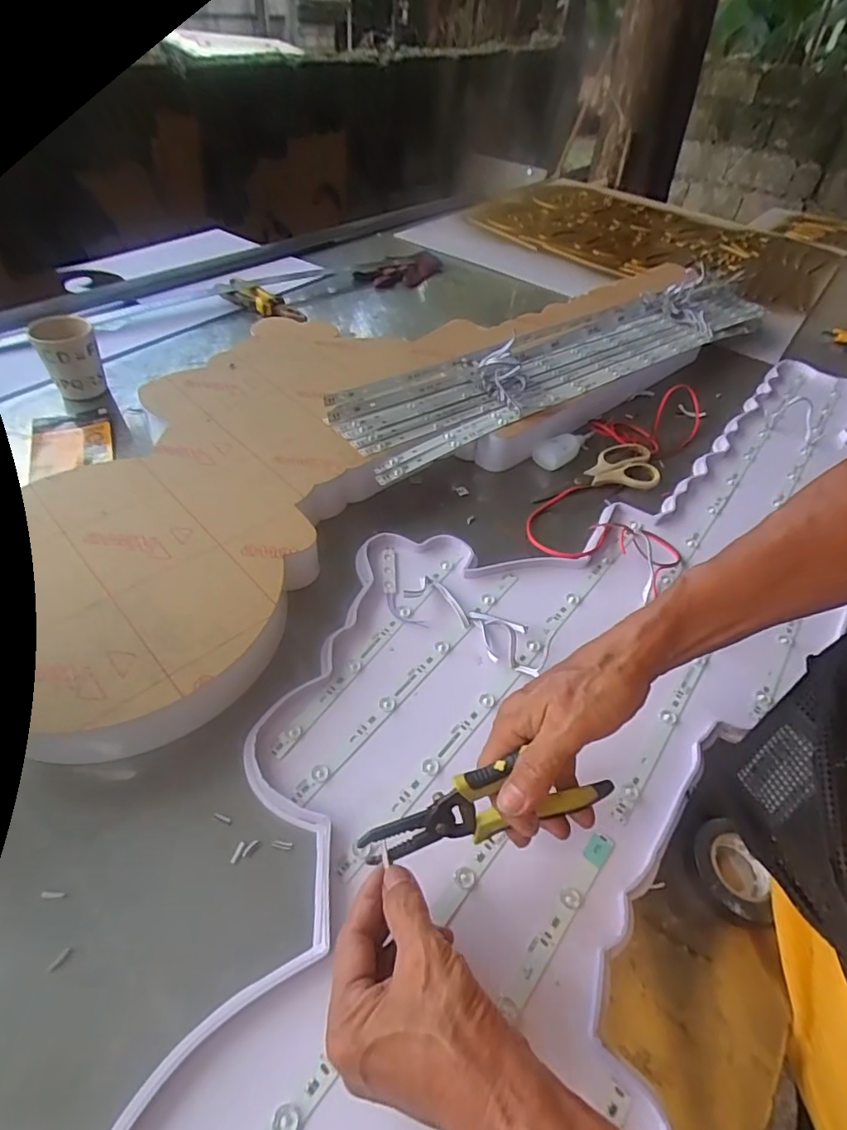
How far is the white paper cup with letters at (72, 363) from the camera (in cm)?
70.8
